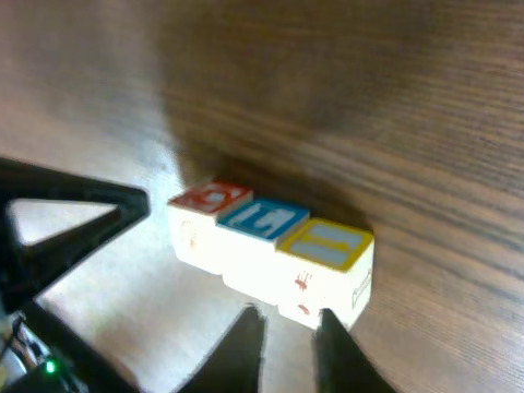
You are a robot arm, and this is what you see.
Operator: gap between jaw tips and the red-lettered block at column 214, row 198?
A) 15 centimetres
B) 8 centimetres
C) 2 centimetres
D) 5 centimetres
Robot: B) 8 centimetres
